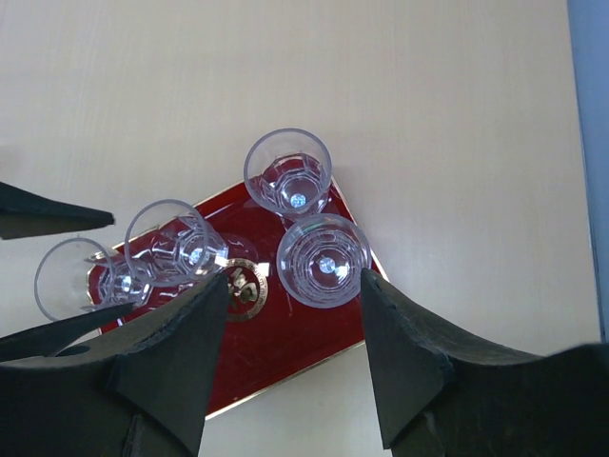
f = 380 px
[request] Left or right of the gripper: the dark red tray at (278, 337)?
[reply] left
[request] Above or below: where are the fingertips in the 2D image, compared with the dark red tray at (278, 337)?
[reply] above
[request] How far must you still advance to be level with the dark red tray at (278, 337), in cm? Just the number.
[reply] 5.3
